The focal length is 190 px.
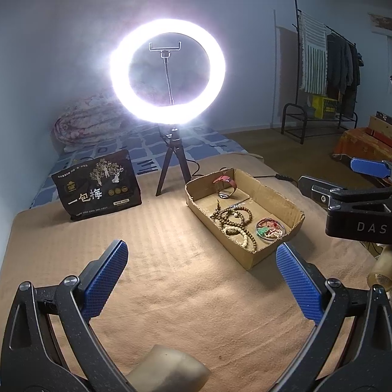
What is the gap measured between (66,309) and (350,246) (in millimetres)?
526

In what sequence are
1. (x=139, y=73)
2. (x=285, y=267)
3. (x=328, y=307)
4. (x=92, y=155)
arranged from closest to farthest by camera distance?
(x=328, y=307)
(x=285, y=267)
(x=139, y=73)
(x=92, y=155)

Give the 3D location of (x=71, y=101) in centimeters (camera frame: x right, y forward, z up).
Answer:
(-101.6, 111.6, 75.5)

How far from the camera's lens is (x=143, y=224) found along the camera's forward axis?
1.508 feet

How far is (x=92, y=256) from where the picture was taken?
0.37m

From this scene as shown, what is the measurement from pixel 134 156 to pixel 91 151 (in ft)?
1.19

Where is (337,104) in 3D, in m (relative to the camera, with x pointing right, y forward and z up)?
(1.849, 1.679, 1.187)

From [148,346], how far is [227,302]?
15.8 cm

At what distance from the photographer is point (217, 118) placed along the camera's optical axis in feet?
6.09

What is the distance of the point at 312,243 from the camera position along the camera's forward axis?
36.5cm

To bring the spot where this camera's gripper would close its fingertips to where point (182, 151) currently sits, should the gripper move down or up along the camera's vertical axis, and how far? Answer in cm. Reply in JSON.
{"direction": "up", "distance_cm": 14.9}

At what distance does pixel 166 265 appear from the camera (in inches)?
14.15

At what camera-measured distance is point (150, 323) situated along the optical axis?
0.26 m

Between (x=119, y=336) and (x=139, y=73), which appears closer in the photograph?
(x=119, y=336)

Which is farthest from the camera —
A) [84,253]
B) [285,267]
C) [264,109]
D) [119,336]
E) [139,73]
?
[264,109]

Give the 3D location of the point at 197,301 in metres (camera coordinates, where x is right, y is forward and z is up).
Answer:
(0.002, 0.294, -0.187)

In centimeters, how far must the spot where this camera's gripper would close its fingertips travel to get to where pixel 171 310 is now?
23.1

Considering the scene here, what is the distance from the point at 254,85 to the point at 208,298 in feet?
6.93

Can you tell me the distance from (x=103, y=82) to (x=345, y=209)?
1.64 m

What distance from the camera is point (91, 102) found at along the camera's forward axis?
895 millimetres

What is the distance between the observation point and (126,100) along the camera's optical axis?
1.192ft

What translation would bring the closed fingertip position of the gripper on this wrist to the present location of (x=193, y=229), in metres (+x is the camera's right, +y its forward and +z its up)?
(-0.009, 0.305, -0.048)

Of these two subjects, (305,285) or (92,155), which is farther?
(92,155)

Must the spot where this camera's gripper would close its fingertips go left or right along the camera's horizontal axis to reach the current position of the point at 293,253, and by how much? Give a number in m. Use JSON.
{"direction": "right", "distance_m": 0.052}

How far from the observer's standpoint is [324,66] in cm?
134.1

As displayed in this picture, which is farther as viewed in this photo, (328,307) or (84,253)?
(84,253)

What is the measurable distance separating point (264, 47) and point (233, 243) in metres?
2.20
